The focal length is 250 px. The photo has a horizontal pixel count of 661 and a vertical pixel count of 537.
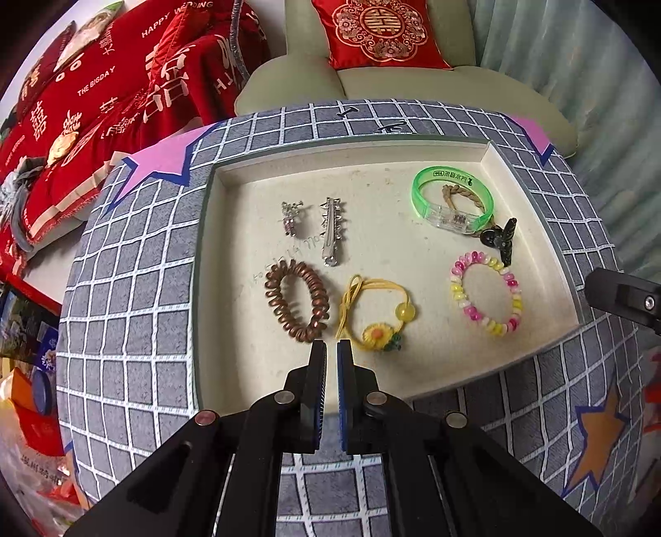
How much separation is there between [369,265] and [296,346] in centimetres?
7.8

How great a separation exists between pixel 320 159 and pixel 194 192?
0.448 feet

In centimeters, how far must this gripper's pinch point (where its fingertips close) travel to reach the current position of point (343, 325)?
3.7

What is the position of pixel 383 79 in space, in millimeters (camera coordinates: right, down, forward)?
(135, -555, 524)

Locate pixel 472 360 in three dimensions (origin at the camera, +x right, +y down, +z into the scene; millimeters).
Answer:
(99, 56, 157)

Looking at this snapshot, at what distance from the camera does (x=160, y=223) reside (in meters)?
0.22

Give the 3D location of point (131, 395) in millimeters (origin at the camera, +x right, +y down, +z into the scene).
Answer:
(-175, 98, 152)

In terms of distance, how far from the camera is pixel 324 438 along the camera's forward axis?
0.14 metres

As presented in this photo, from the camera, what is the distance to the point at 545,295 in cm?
17.3

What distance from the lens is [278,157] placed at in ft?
0.68

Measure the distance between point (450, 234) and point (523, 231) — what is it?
0.09 meters

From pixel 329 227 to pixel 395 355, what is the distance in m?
0.11

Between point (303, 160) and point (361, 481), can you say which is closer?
point (361, 481)

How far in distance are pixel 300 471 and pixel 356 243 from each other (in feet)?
0.56

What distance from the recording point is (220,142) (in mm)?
266

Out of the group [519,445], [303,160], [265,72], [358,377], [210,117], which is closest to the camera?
[358,377]

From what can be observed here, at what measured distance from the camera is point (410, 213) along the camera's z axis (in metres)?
0.20

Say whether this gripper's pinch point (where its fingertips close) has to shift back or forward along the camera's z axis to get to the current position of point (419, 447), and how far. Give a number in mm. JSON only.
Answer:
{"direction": "back", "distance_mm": 75}

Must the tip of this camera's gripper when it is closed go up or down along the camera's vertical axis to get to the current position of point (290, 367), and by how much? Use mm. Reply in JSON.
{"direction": "down", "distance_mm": 21}

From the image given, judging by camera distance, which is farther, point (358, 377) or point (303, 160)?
point (303, 160)

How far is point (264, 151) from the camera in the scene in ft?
0.65

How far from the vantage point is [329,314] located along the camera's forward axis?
16.4 centimetres

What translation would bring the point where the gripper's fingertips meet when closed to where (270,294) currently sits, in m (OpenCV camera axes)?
(-0.041, -0.027, 0.033)

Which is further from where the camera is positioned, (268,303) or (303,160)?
(303,160)

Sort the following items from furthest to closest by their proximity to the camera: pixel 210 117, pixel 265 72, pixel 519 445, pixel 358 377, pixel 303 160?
1. pixel 210 117
2. pixel 265 72
3. pixel 303 160
4. pixel 519 445
5. pixel 358 377

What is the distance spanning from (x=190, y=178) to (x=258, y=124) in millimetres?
115

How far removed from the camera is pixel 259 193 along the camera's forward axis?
0.22 meters
